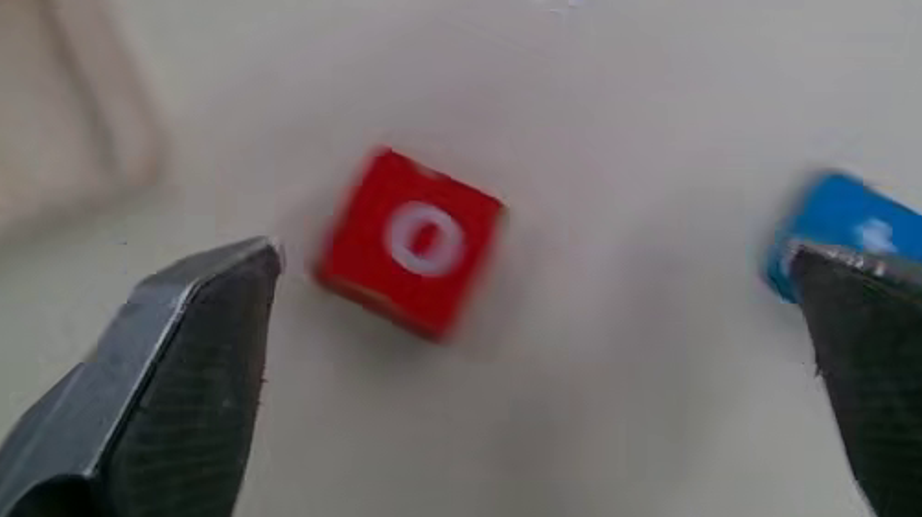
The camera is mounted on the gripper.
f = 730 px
If the photo were cut vertically halfway between the red tile at (416, 229) and the blue block at (841, 210), would the blue block at (841, 210) be on the left or right piece?
right
In this frame rotated by 180 degrees, is the red tile at (416, 229) to the right or left of the blue block at (841, 210)?
right
